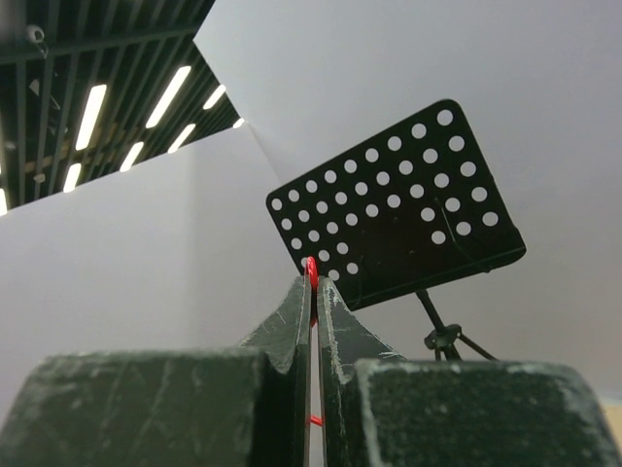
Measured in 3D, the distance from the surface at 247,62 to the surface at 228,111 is 4.018 meters.
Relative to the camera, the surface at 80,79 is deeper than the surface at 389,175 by 2.145 meters.
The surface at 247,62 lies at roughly 1.038 meters from the camera.
